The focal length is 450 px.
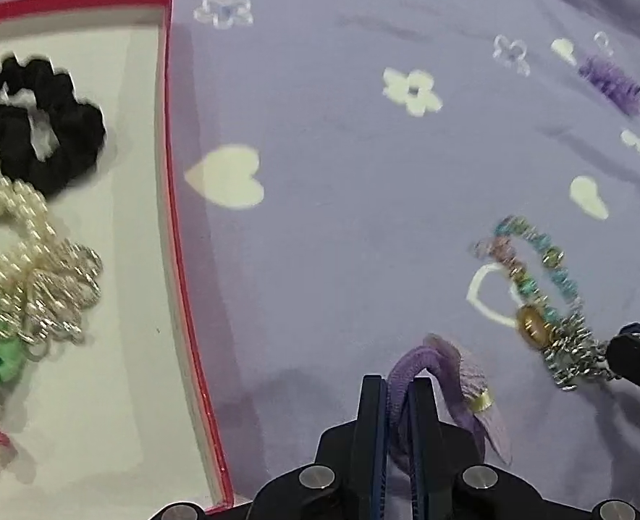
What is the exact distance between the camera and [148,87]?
0.222 meters

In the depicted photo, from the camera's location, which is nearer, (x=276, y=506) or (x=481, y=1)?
(x=276, y=506)

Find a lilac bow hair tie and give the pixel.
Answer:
[473,399]

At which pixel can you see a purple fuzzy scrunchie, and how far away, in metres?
(612,82), 0.367 metres

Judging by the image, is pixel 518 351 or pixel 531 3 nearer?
pixel 518 351

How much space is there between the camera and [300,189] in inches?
8.20

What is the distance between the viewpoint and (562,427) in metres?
0.167

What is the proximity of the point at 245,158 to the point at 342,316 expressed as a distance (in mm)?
90

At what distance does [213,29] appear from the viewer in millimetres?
262

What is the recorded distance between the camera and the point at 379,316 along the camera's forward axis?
0.181 meters

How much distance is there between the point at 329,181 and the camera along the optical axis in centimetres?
21.6

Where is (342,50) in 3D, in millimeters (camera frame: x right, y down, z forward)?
(11, -141, 278)

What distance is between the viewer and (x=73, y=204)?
0.173 meters

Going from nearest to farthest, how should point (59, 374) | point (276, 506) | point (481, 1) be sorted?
1. point (276, 506)
2. point (59, 374)
3. point (481, 1)

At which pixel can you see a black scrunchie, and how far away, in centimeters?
(35, 124), 18.4 centimeters

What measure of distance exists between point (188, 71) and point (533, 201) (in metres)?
0.223

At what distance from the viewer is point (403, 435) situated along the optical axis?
116mm

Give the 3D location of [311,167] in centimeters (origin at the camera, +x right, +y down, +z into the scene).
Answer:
(-0.5, -4.5, 21.8)

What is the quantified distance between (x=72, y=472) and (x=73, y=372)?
1.37 inches

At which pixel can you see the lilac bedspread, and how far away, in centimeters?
(386, 19), 30.7 centimeters

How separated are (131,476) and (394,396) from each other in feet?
0.294

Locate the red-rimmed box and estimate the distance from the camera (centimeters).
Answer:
[168,204], 16.3 centimeters
